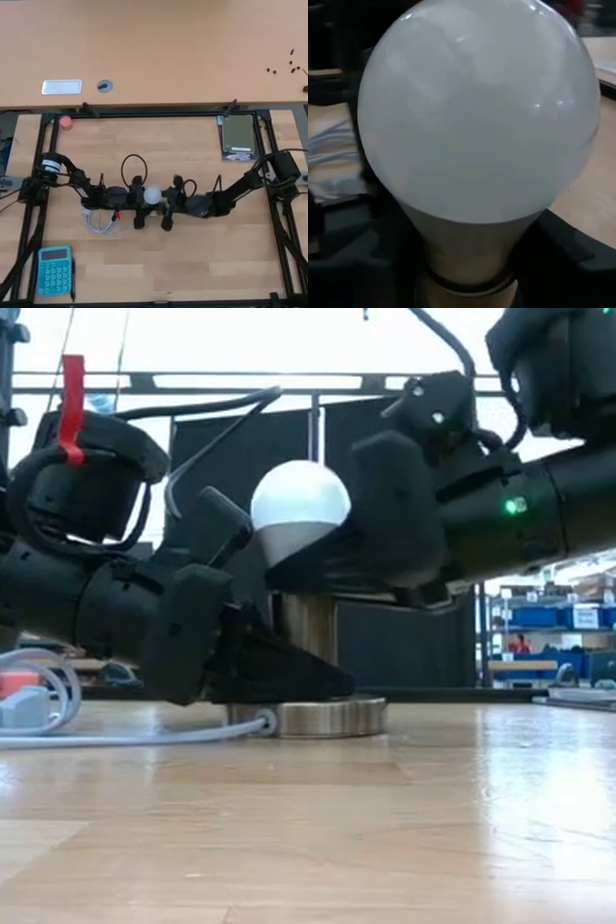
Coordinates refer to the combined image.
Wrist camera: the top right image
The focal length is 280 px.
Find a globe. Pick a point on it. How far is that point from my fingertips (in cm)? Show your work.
Where the fingertips would meet: pixel (460, 203), depth ≈ 10.9 cm
Globe: pixel (480, 120), depth ≈ 5.6 cm
Ahead = object depth - fingertip depth = 5.6 - 10.9 = -5.3 cm
Right of the fingertips ≈ -0.1 cm
Down from the fingertips ≈ -2.6 cm
Total distance = √(ahead² + right² + down²) = √((-5.3)² + (-0.1)² + (-2.6)²) = 5.9 cm
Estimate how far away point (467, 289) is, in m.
0.088
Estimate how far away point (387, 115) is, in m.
0.061
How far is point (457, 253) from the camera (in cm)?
7.3
